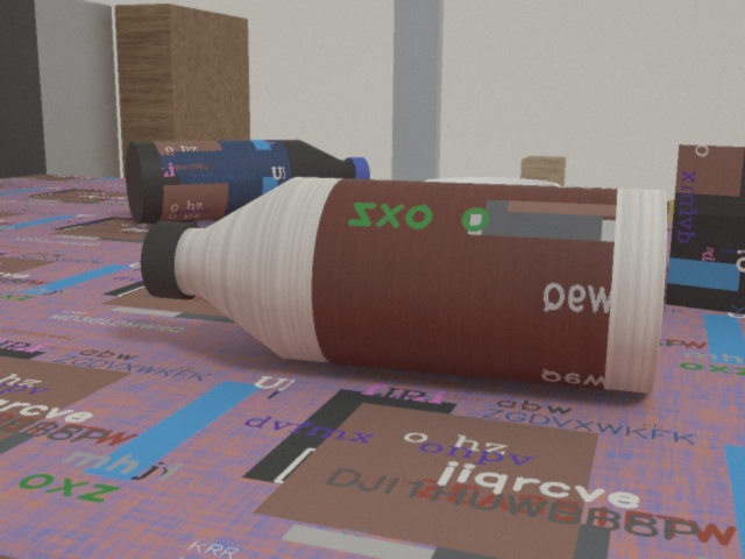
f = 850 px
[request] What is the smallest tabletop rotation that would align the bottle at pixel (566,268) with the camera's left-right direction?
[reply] 16°
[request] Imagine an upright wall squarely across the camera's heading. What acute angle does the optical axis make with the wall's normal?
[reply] 12°
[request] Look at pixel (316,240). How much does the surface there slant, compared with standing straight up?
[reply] 28°
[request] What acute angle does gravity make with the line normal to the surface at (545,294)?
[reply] 82°
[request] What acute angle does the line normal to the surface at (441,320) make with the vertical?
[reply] 78°
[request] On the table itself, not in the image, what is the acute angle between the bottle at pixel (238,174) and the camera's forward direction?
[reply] 63°
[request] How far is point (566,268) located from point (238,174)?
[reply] 0.432 m
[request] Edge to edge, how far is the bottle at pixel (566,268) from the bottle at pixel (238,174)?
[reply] 0.293 m
